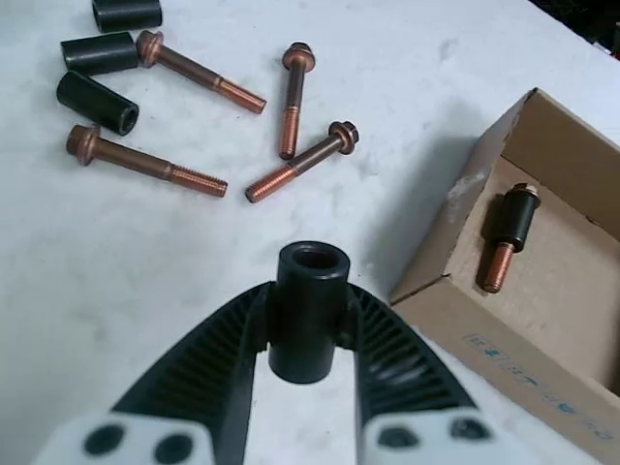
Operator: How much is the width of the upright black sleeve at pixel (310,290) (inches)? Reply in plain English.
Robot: Width-wise, the upright black sleeve at pixel (310,290) comes in at 1.0 in.
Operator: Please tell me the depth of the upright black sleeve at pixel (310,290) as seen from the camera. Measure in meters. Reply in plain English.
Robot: Measured from the camera, the upright black sleeve at pixel (310,290) is 0.114 m away.
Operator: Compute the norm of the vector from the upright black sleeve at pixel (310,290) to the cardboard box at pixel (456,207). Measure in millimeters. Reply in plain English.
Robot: Measured point to point, the upright black sleeve at pixel (310,290) and the cardboard box at pixel (456,207) are 128 mm apart.
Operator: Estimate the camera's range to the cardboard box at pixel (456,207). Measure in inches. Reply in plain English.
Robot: The camera sees the cardboard box at pixel (456,207) at a depth of 8.5 in.
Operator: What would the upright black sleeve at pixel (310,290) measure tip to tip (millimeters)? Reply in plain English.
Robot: At full length, the upright black sleeve at pixel (310,290) measures close to 41 mm.
